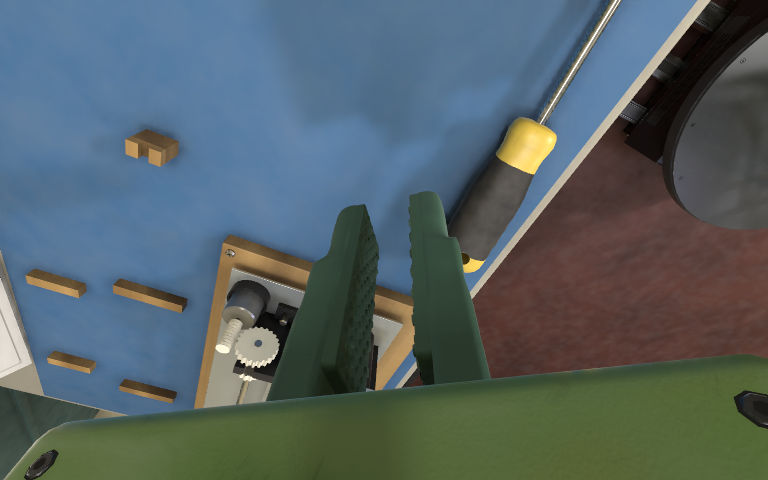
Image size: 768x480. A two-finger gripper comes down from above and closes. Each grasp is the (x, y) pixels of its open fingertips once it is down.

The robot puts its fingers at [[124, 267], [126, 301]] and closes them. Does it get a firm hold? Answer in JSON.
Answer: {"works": true}

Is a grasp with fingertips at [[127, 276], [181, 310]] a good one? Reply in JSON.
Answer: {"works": false, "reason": "slips"}

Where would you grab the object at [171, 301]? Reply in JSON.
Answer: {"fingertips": [[137, 268], [165, 315]]}

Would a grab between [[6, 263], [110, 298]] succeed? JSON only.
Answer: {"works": true}

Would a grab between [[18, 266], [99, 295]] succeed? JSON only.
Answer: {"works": true}

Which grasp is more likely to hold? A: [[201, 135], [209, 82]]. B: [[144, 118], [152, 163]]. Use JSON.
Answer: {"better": "B", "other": "misses"}

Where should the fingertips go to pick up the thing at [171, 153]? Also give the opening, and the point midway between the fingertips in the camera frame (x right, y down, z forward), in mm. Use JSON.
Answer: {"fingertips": [[134, 118], [183, 166]], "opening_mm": 36, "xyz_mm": [-140, -60, 214]}

